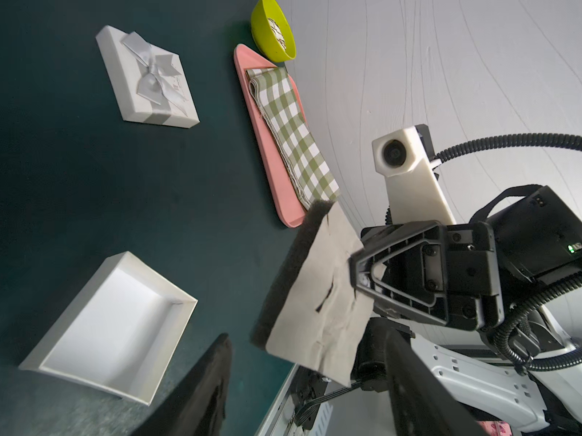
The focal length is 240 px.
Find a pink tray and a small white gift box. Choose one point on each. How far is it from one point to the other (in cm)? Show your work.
Pink tray: at (290, 209), depth ≈ 44.6 cm
Small white gift box: at (144, 70), depth ≈ 22.8 cm
Difference across the image ≈ 17.1 cm
Depth difference = 44.6 - 22.8 = 21.8 cm
Total distance = √(difference across the image² + depth difference²) = √(17.1² + 21.8²) = 27.7 cm
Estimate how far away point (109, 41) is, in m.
0.212
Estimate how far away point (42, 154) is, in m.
0.168
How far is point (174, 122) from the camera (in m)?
0.260
